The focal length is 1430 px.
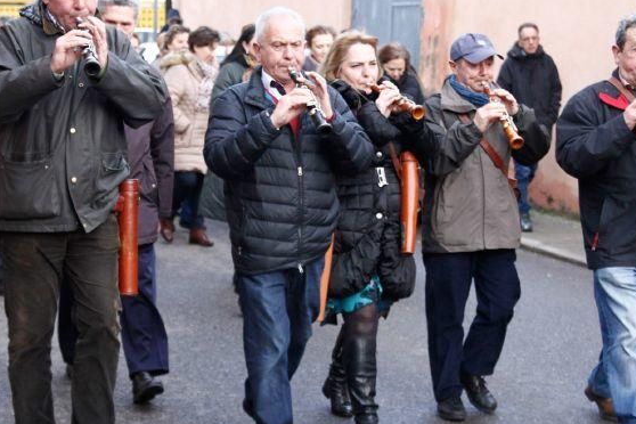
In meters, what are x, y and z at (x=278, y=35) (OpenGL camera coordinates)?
(-0.15, 0.69, -5.62)

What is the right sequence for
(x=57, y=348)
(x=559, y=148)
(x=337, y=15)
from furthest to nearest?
(x=337, y=15)
(x=57, y=348)
(x=559, y=148)

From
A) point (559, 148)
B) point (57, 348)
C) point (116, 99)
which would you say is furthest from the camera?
point (57, 348)

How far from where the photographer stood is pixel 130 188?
221 inches

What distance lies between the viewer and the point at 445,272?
651cm

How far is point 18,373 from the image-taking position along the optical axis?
216 inches

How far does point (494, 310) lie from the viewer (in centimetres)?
660

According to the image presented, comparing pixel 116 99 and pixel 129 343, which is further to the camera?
pixel 129 343

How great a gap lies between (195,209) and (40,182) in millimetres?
7200

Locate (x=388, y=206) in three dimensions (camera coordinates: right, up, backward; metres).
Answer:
(0.31, 0.02, -6.33)

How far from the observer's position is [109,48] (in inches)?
215

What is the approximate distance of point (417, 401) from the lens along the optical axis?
23.1 ft

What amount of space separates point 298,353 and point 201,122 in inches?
240

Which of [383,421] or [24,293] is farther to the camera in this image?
[383,421]

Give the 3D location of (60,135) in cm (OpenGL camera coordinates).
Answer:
(-95, 28, -526)

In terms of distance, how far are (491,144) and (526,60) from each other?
24.1 ft

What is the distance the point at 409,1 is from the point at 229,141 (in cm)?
1315

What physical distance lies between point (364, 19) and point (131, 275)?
14830 mm

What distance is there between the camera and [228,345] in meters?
8.24

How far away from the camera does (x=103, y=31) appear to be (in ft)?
16.6

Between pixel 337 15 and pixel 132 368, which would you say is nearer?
pixel 132 368

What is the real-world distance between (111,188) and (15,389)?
2.90 ft

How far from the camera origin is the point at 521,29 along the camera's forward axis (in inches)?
537
